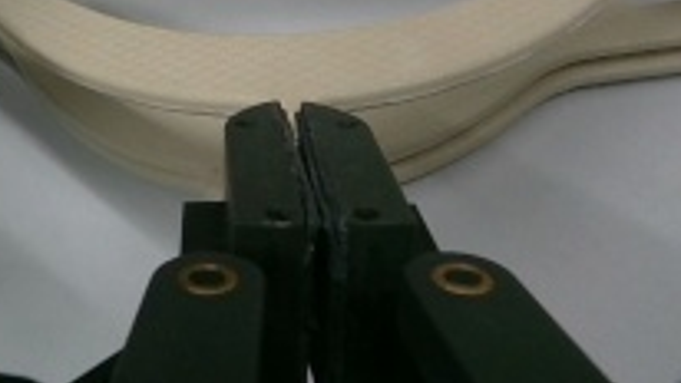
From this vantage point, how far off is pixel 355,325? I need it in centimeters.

7.8 cm

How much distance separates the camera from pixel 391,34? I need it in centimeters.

10.8 cm

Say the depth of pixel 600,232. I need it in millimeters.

148 mm

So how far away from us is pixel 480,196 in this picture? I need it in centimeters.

15.1 cm

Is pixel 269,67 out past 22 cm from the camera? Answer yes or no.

no

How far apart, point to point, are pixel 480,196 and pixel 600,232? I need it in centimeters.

2.2 cm

